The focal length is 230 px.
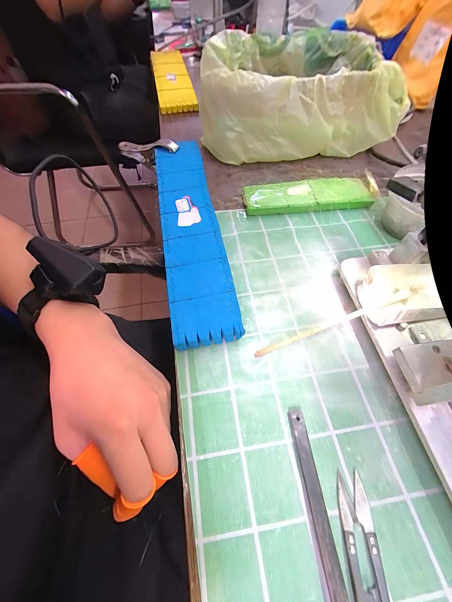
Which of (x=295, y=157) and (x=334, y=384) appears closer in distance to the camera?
(x=334, y=384)

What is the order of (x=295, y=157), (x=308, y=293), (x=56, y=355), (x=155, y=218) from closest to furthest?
(x=56, y=355) → (x=308, y=293) → (x=295, y=157) → (x=155, y=218)

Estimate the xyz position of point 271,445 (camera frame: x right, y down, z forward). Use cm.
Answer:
(3.7, 11.7, 18.9)

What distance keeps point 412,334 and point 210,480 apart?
8.35 inches

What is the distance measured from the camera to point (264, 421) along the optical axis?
0.198 m

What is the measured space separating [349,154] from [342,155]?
1.1cm

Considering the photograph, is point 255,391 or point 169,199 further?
point 169,199

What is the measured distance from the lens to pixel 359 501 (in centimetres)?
17.0

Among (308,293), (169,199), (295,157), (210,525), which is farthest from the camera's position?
(295,157)

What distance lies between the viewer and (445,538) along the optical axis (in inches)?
6.43

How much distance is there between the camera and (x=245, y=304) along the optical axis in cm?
25.4

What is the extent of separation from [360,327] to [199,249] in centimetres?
18.9

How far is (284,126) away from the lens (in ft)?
1.093

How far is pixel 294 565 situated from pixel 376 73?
1.745 feet

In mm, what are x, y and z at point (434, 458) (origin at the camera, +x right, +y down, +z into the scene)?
(151, 114, 170)

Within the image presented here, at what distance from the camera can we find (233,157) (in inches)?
14.51

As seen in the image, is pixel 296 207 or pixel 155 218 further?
pixel 155 218

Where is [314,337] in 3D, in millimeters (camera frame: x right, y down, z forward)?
(88, 37, 234)

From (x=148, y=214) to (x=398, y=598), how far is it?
146.8cm

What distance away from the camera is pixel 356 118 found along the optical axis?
34.8 centimetres

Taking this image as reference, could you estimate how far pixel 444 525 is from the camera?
0.167 m

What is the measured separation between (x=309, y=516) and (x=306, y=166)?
1.413ft

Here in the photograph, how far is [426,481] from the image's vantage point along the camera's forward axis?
178mm
